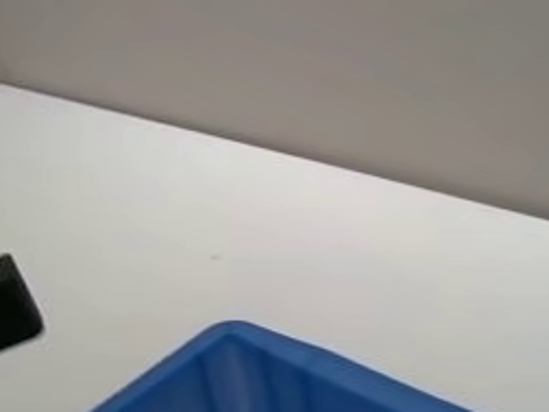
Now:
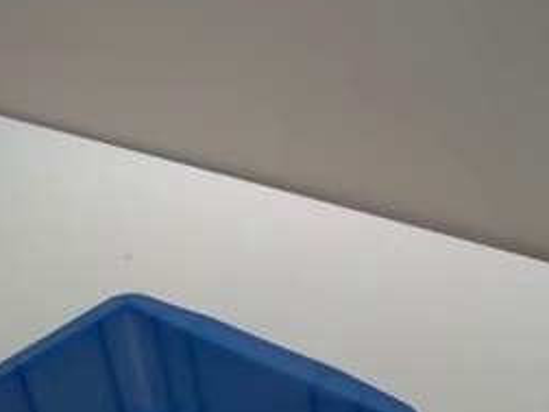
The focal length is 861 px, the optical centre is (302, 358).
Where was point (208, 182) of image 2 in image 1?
[298, 170]
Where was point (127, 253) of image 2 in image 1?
[216, 257]
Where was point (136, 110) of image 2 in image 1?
[216, 92]
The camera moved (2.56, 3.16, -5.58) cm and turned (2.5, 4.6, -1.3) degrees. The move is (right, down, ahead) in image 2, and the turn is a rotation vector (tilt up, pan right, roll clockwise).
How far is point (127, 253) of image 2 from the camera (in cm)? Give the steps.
Match in image 1: (216, 257)
Lens distortion: small
Corrected for the turn = (216, 257) rotated by (-2.5, -4.6, 1.3) degrees = (148, 291)
Shift in y = 291 − 253 = 38 px
Pixels from centre = 291 − 358 = -67 px
Depth = (focal length × move down − pixels from centre × move ahead) ÷ shift = (861 × 3.16 − (-67) × (-5.58)) ÷ 38 = (2720.76 − 373.86) ÷ 38 = 2346.9 ÷ 38 = 61.8 cm
